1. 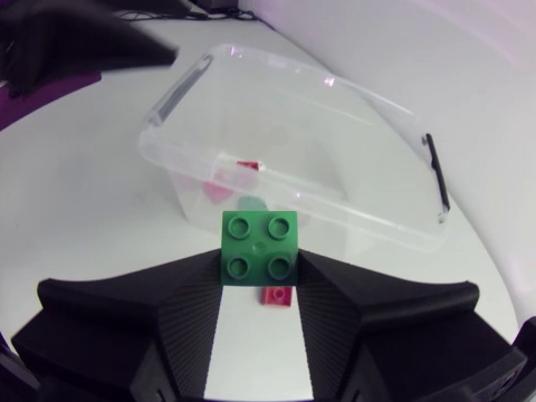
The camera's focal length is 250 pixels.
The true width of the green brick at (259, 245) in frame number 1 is 3.1 cm.
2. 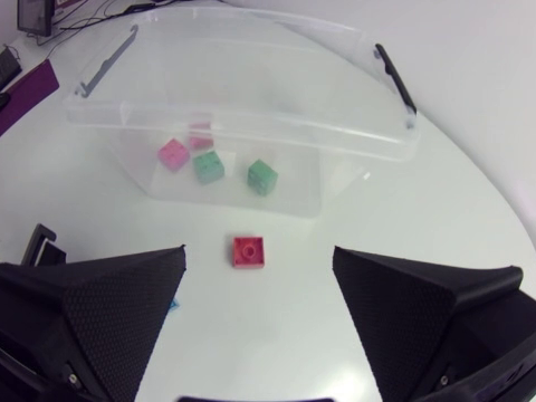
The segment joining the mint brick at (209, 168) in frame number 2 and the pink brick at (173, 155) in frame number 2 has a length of 3.5 cm.
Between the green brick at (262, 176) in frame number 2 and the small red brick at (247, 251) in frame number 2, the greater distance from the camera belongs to the small red brick.
